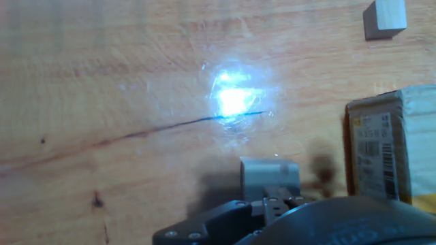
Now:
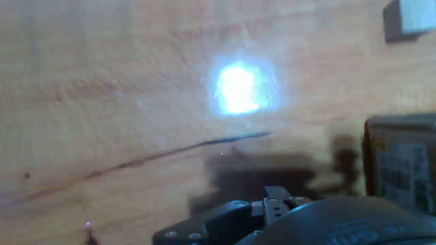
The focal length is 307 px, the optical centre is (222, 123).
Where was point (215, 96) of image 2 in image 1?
[216, 79]
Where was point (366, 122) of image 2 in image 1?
[346, 105]
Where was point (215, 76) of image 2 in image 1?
[216, 61]
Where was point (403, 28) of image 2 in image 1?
[378, 27]
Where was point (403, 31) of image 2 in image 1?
[378, 29]
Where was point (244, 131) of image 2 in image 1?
[240, 110]
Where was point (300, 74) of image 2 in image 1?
[291, 63]
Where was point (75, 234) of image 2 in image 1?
[83, 197]
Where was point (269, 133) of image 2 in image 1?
[262, 112]
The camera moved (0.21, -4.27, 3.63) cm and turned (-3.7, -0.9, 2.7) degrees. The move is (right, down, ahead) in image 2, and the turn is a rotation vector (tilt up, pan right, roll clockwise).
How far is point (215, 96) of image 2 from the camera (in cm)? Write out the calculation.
Same point in image 1: (216, 79)
Lens distortion: small
With the camera's turn undone = (216, 79) rotated by (3.7, 0.9, -2.7) degrees = (218, 59)
Parallax in y = 59 − 96 = -37 px
Pixels from centre = 59 − 123 = -64 px
Depth = (focal length × move down − pixels from centre × move ahead) / parallax = (307 × (-4.27) − (-64) × 3.63) / (-37) = (-1310.89 − (-232.32)) / (-37) = -1078.57 / (-37) = 29.2 cm
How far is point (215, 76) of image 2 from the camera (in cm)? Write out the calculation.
Same point in image 1: (216, 61)
Lens distortion: small
With the camera's turn undone = (216, 61) rotated by (3.7, 0.9, -2.7) degrees = (217, 40)
Parallax in y = 40 − 76 = -36 px
Pixels from centre = 40 − 123 = -83 px
Depth = (focal length × move down − pixels from centre × move ahead) / parallax = (307 × (-4.27) − (-83) × 3.63) / (-36) = (-1310.89 − (-301.29)) / (-36) = -1009.6 / (-36) = 28.0 cm
